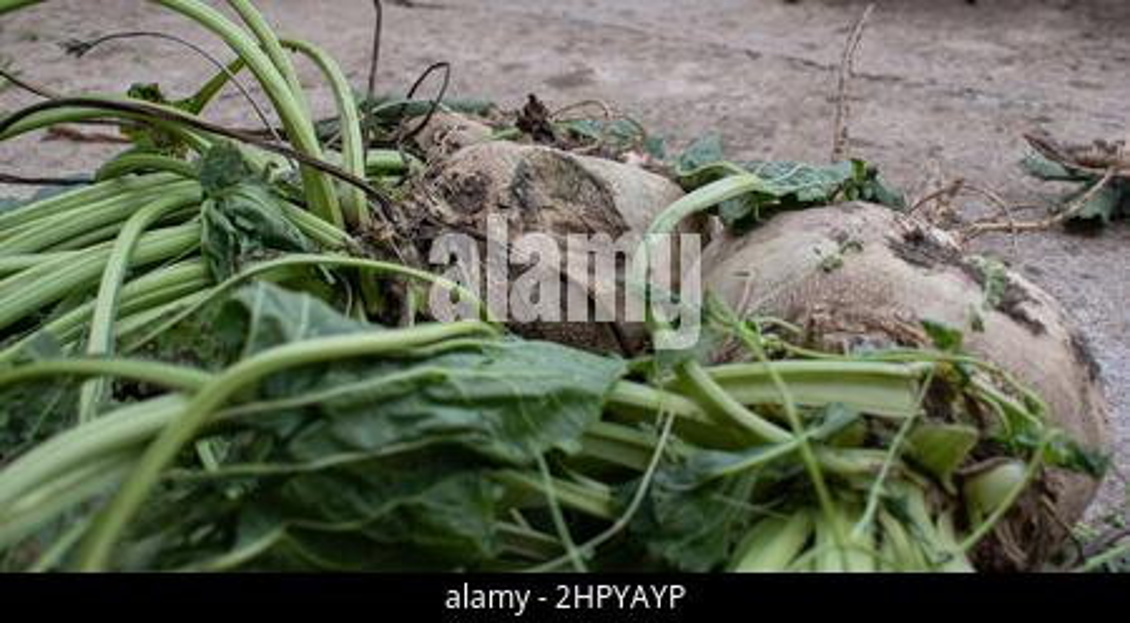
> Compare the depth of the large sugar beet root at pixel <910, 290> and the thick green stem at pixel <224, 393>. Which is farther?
large sugar beet root
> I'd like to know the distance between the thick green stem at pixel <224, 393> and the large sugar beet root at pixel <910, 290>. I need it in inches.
13.3
